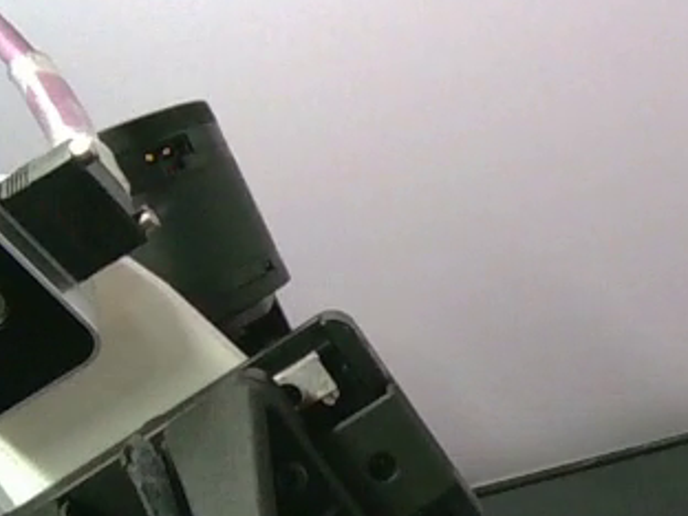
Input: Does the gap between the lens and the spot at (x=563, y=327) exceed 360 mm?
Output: yes
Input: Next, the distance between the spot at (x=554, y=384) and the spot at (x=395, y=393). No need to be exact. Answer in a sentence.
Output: It comes to 629 mm.
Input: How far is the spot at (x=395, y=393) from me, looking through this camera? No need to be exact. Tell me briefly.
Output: 204 mm.
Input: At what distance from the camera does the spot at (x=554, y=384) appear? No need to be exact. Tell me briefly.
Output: About 804 mm from the camera.
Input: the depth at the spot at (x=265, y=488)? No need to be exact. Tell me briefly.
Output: Maybe 172 mm.
